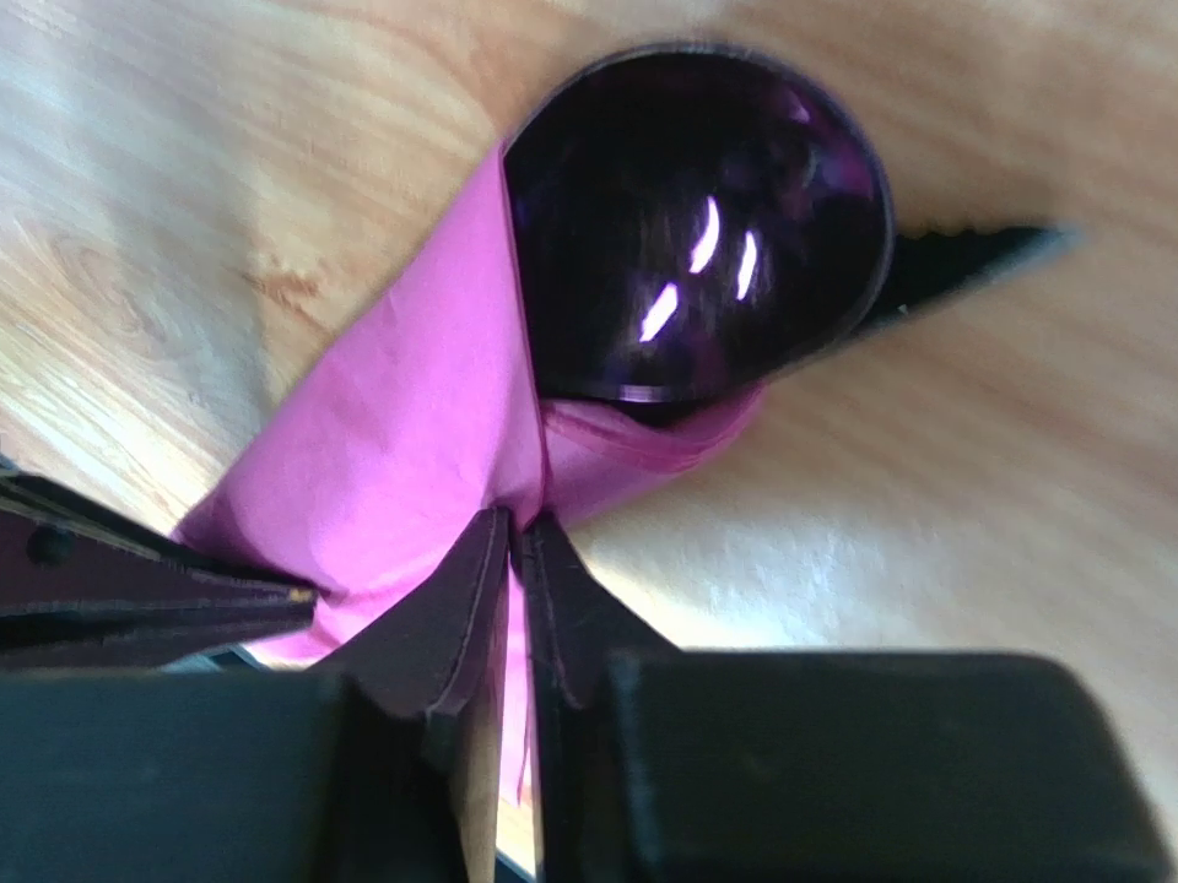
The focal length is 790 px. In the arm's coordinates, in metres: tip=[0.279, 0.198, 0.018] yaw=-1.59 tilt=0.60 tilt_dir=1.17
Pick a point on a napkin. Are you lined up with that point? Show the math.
Napkin: pixel (414, 437)
Spot straight below the gripper: (531, 509)
Offset right in the image ≈ -0.017 m
Offset up in the image ≈ 0.019 m
Image right, in the arm's axes = (cos(yaw), sin(yaw)) = (cos(-1.59), sin(-1.59)) = (-0.019, -1.000)
Image up, in the arm's axes = (-sin(yaw), cos(yaw)) = (1.000, -0.019)
Move = offset right × image right + offset up × image up = -0.017 × (-0.019, -1.000) + 0.019 × (1.000, -0.019) = (0.019, 0.017) m
Goal = tip + move = (0.279, 0.198) + (0.019, 0.017) = (0.298, 0.215) m
Length of the move = √(0.019² + 0.017²) = 0.025 m
Lined up (within 0.02 m)? 0.025 ≥ 0.02, so no
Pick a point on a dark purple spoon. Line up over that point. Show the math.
Dark purple spoon: pixel (698, 179)
Spot straight below the gripper: (531, 509)
Offset right in the image ≈ 0.029 m
Offset up in the image ≈ 0.073 m
Image right, in the arm's axes = (cos(yaw), sin(yaw)) = (cos(-1.59), sin(-1.59)) = (-0.019, -1.000)
Image up, in the arm's axes = (-sin(yaw), cos(yaw)) = (1.000, -0.019)
Move = offset right × image right + offset up × image up = 0.029 × (-0.019, -1.000) + 0.073 × (1.000, -0.019) = (0.072, -0.030) m
Goal = tip + move = (0.279, 0.198) + (0.072, -0.030) = (0.351, 0.168) m
Length of the move = √(0.072² + (-0.030)²) = 0.078 m
Lined up before the move (within 0.02 m)? 0.078 ≥ 0.02, so no
